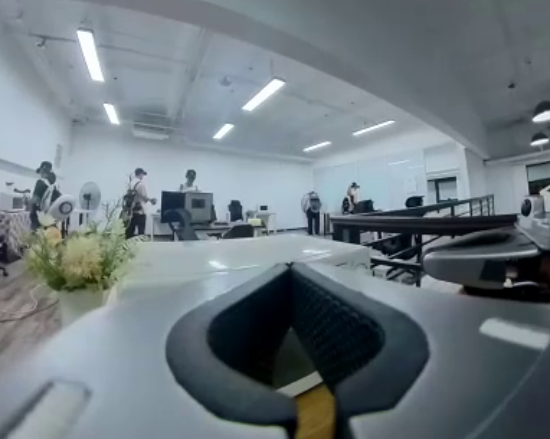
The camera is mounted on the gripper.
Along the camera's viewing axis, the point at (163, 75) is 315 cm out.
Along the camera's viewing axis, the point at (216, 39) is 240 cm out.
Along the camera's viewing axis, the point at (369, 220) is 116 cm out.
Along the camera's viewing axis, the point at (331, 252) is 39 cm out.
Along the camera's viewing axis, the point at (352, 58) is 130 cm out.
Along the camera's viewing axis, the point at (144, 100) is 398 cm out.
